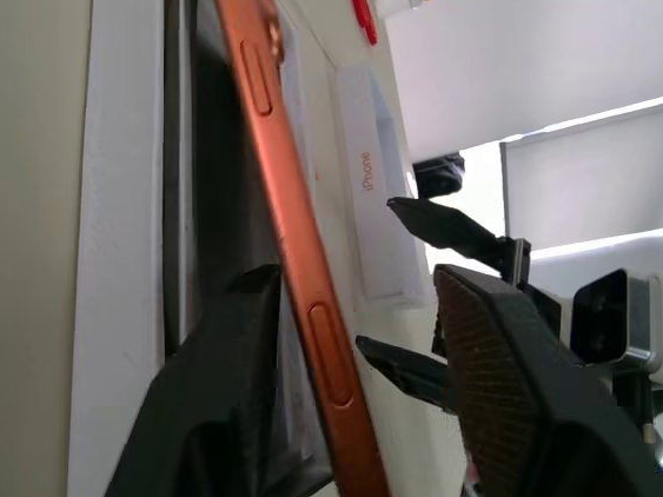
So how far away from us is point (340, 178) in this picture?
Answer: 326 millimetres
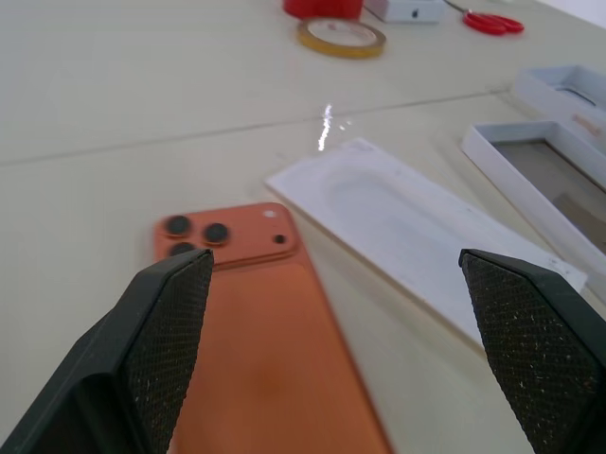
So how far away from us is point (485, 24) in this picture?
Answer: 535 millimetres
